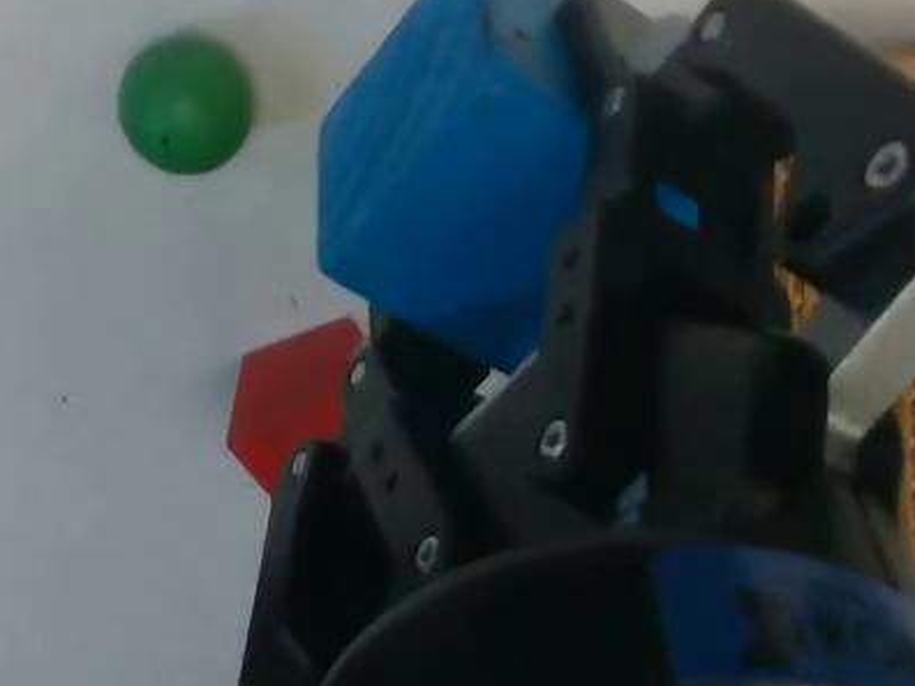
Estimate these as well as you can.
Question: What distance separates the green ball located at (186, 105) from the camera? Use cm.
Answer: About 43.1 centimetres

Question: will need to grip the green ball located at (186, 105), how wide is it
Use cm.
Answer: About 4.2 centimetres

